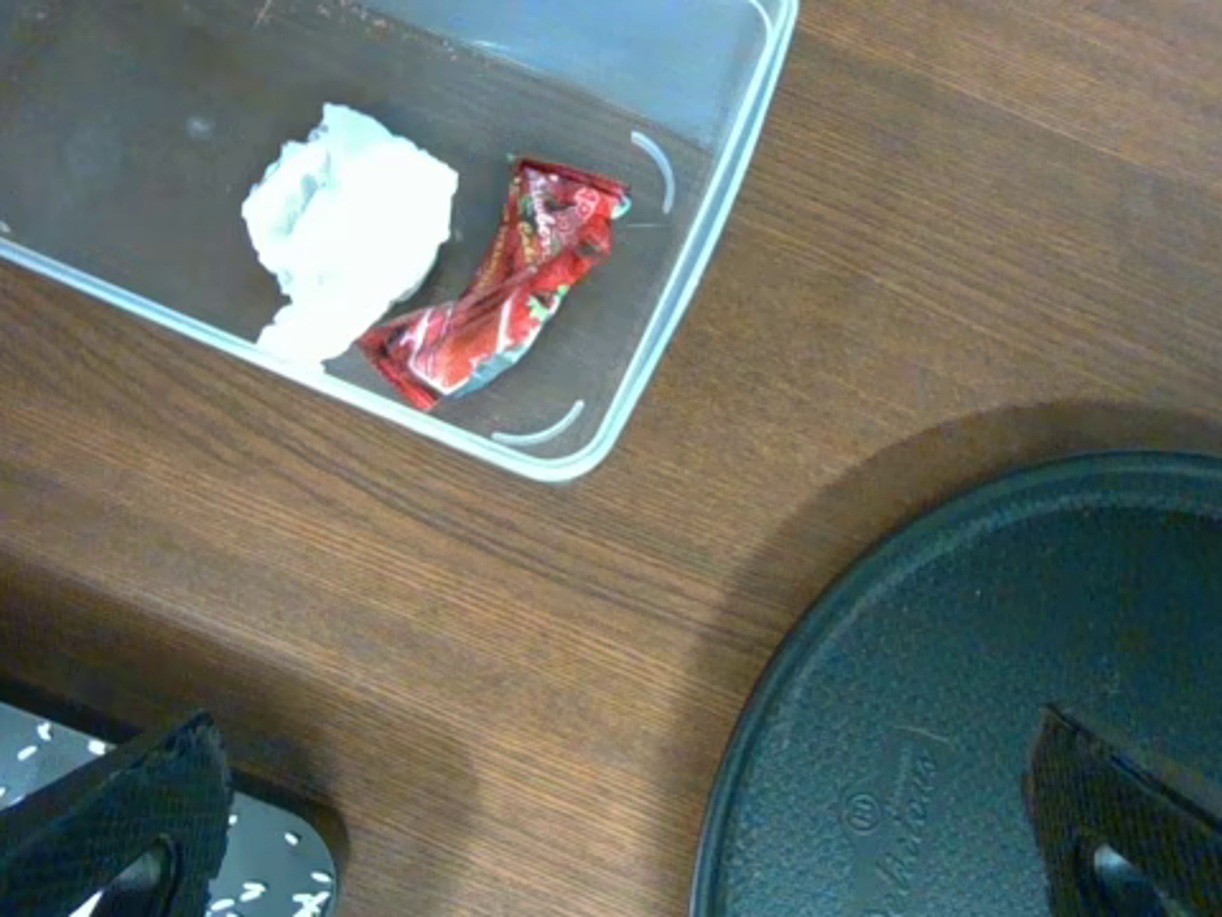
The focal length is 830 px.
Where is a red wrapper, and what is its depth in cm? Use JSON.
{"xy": [441, 347], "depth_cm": 29.8}
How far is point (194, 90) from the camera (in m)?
0.345
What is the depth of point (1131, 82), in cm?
37.3
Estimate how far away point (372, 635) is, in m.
0.313
